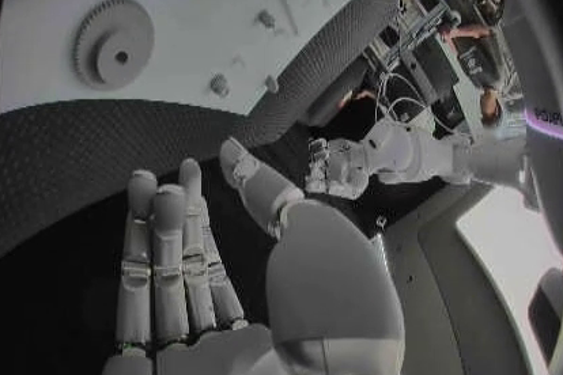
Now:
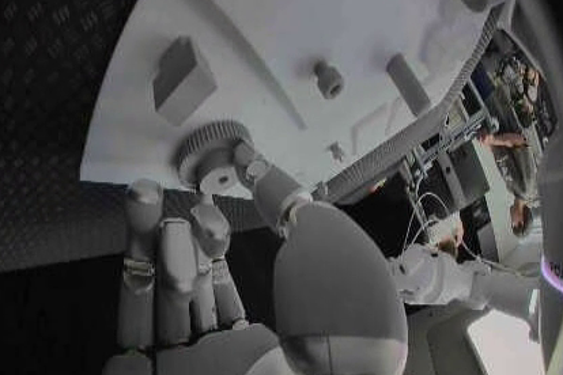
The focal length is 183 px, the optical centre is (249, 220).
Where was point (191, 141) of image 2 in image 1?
[87, 26]
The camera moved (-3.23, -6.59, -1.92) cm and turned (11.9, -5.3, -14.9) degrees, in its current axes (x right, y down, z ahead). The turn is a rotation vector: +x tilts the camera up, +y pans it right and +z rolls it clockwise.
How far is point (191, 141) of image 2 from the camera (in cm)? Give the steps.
Same point in image 1: (87, 26)
Lens distortion: too large to triangulate
Depth ≈ 11.2 cm
